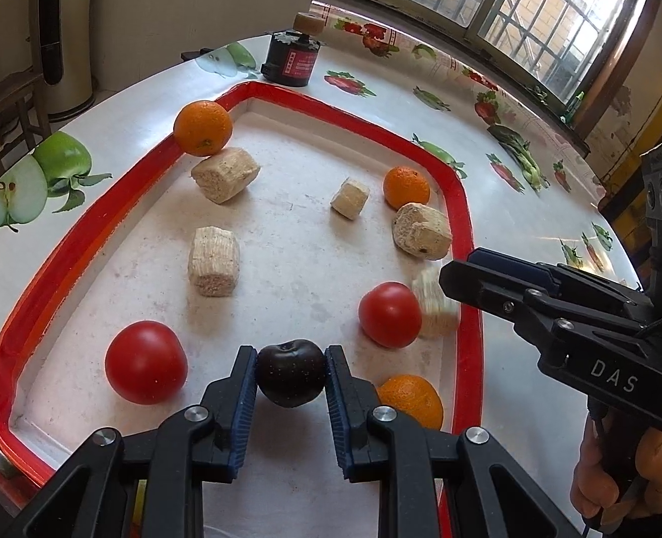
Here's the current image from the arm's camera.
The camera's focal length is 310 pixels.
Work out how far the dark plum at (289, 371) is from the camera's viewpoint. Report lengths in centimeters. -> about 10.8 centimeters
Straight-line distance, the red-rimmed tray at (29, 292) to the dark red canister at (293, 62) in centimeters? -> about 33.5 centimeters
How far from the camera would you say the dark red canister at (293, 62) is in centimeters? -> about 29.3 centimeters
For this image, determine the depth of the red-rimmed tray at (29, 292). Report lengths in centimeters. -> about 7.9 centimeters
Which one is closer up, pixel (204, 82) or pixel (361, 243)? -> pixel (361, 243)
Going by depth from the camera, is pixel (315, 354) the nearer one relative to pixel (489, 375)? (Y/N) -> Y
